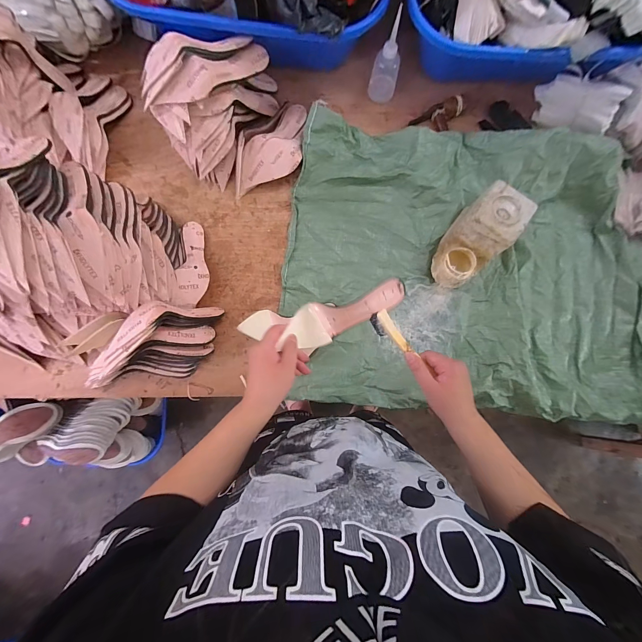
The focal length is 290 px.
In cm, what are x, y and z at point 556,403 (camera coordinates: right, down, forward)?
(49.8, 17.4, 62.2)

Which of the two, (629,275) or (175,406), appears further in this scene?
(175,406)

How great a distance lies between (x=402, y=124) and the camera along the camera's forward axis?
72.9cm

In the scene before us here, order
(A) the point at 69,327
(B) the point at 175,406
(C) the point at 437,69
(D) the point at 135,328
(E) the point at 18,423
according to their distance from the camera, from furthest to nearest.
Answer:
(B) the point at 175,406
(E) the point at 18,423
(C) the point at 437,69
(A) the point at 69,327
(D) the point at 135,328

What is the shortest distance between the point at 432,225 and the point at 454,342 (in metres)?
0.28

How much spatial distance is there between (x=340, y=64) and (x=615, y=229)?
0.75m

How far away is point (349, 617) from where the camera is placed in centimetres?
17.5

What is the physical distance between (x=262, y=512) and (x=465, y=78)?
0.96 meters

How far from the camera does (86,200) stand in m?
0.51

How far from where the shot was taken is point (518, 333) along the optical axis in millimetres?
636

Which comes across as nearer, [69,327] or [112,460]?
[69,327]

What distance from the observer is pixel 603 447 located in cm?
112.0

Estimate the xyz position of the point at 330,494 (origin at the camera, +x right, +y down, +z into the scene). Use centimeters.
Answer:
(0.9, 15.4, 26.2)

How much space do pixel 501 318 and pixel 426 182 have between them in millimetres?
351

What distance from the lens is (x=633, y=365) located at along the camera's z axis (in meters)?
0.65

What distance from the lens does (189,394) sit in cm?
66.4

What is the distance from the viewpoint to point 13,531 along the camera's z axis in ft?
4.09

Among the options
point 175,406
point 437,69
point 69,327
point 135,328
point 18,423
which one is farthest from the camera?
point 175,406

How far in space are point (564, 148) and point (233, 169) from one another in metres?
0.73

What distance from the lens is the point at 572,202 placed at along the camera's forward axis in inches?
27.01

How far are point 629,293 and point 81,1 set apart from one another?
1287mm

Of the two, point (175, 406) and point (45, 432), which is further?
point (175, 406)

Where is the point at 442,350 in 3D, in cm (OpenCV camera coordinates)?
(27.0, 6.5, 65.5)
